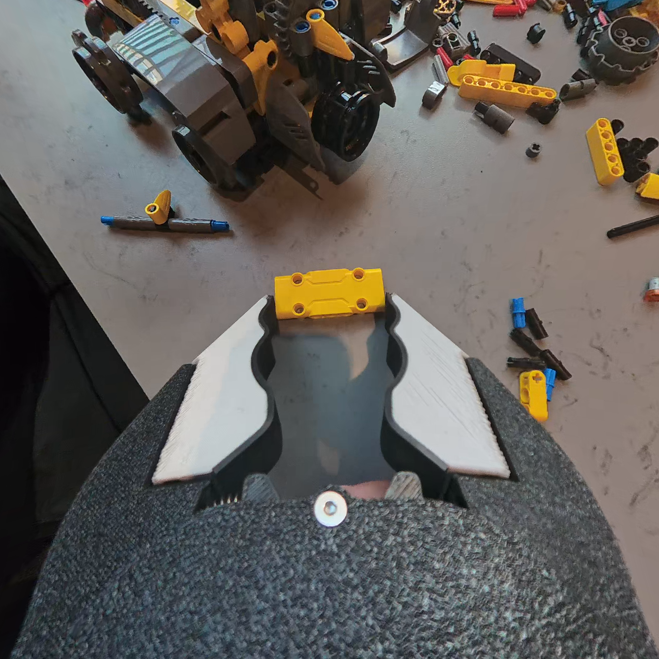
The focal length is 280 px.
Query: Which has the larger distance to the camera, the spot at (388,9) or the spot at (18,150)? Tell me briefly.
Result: The spot at (18,150) lies farther out.
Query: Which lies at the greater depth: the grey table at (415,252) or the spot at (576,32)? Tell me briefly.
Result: Looks like the spot at (576,32).
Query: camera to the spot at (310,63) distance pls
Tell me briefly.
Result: The camera is 12.2 cm from the spot at (310,63).
